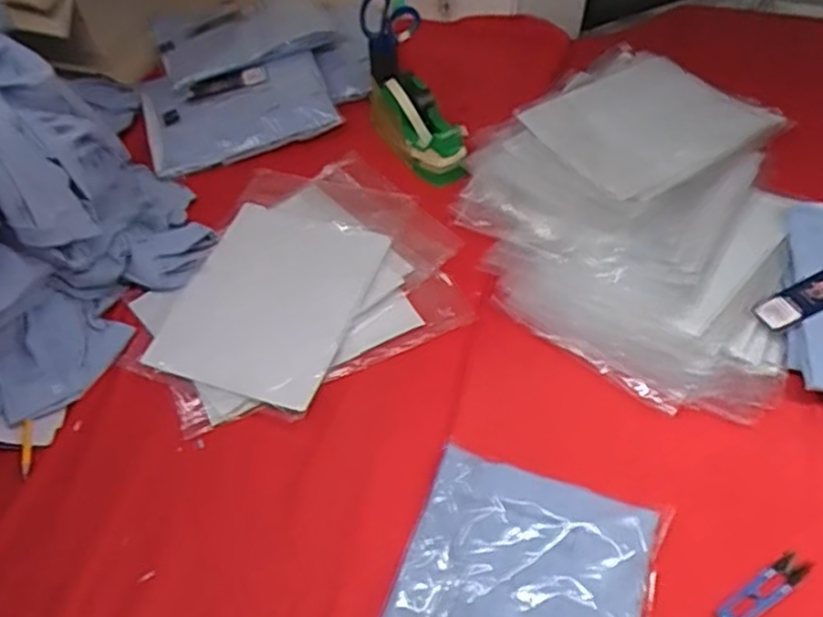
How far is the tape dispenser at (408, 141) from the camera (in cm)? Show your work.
Endpoints: (375, 85), (458, 179)
Physical size ≈ 16.9 cm
Size in the image = √((458 - 375)² + (179 - 85)²) = 125 px
Focal length ≈ 700 px
Distance = focal length × physical size / size in the image = 700 × 16.9 / 125 = 94.6 cm
